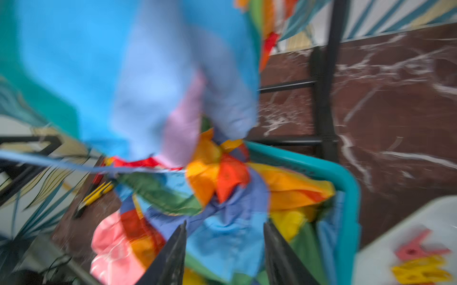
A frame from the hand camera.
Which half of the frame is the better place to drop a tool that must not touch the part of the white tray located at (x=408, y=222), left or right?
left
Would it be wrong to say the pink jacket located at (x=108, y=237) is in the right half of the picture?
yes
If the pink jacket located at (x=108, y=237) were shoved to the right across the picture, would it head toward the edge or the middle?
the middle
